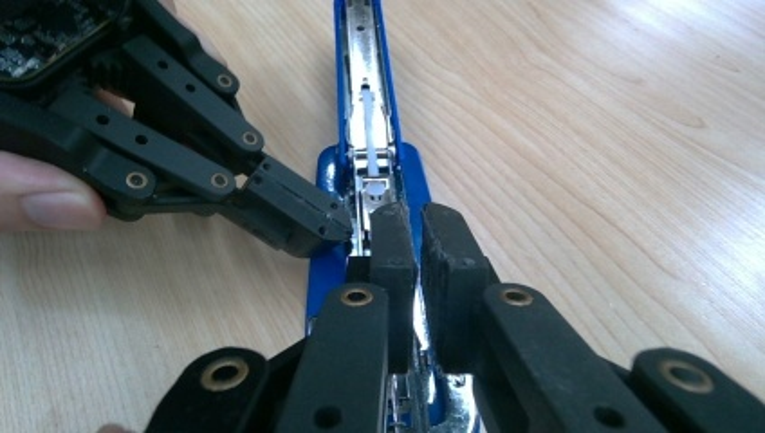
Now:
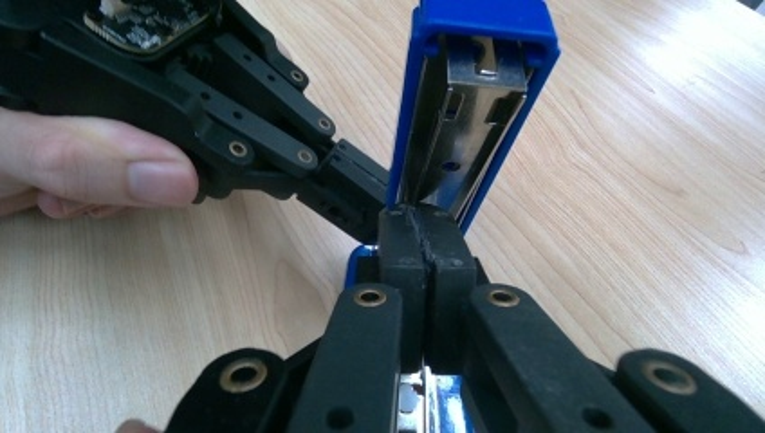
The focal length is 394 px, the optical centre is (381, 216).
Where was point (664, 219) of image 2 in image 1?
[625, 104]
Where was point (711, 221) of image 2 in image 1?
[670, 102]
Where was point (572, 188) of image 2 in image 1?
[534, 86]
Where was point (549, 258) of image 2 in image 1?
[515, 147]
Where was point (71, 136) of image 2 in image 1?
out of view
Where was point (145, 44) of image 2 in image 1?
moved
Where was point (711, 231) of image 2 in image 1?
[671, 111]
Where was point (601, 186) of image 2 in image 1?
[562, 82]
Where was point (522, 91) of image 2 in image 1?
moved
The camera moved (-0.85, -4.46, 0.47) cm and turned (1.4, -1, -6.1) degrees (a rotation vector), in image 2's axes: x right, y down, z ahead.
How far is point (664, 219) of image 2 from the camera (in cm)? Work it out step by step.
Same point in image 1: (625, 104)
Lens distortion: small
Corrected for the turn = (625, 104) rotated by (-1.4, 1, 6.1) degrees = (643, 140)
Disparity in y = 140 - 219 = -79 px
Pixels from centre = 140 - 216 = -76 px
Depth = (focal length * move down - pixels from centre * move ahead) / disparity = (394 * (-4.46) - (-76) * 0.47) / (-79) = (-1757.24 - (-35.72)) / (-79) = -1721.52 / (-79) = 21.8 cm
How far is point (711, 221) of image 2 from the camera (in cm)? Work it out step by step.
Same point in image 1: (670, 102)
Lens distortion: small
Corrected for the turn = (670, 102) rotated by (-1.4, 1, 6.1) degrees = (689, 143)
Disparity in y = 143 - 221 = -78 px
Pixels from centre = 143 - 216 = -73 px
Depth = (focal length * move down - pixels from centre * move ahead) / disparity = (394 * (-4.46) - (-73) * 0.47) / (-78) = (-1757.24 - (-34.31)) / (-78) = -1722.93 / (-78) = 22.1 cm
